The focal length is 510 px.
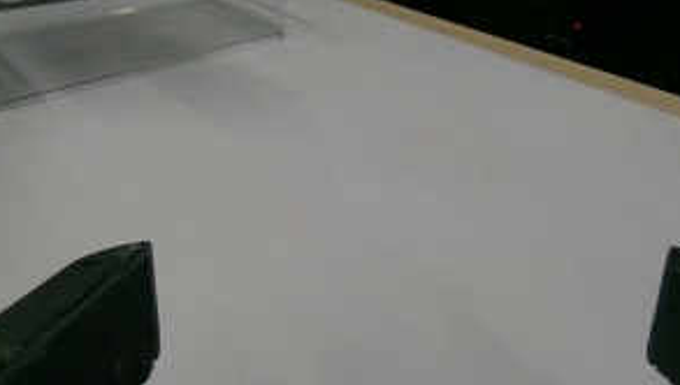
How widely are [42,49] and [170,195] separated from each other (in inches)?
6.82

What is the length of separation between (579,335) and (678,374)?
0.135 meters

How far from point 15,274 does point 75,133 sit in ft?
0.442

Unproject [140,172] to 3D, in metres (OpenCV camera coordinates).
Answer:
(-0.117, -0.011, 0.301)

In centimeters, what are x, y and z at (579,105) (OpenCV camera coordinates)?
(18.2, -6.6, 38.2)

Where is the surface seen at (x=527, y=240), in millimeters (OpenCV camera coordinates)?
(96, 24, 255)

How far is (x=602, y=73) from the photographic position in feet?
1.492

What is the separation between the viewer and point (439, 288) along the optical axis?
0.745 feet

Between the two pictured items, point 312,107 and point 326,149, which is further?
point 312,107

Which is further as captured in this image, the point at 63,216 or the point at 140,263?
the point at 63,216

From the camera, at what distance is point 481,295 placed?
0.734ft

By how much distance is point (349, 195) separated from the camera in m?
0.284

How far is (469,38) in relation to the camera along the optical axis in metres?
0.508

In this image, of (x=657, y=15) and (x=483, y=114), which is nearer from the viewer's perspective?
(x=483, y=114)

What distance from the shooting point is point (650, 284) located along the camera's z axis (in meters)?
0.230

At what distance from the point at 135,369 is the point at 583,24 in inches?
71.05

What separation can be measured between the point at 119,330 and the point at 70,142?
295 millimetres

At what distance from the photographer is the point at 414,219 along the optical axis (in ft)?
0.879

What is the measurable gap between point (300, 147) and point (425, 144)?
0.082 meters

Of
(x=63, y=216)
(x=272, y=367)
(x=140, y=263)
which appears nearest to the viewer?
(x=140, y=263)

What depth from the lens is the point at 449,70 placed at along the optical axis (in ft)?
1.417

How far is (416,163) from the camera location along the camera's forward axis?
312 millimetres

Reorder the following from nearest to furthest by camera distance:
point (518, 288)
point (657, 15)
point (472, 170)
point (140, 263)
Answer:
point (140, 263) < point (518, 288) < point (472, 170) < point (657, 15)
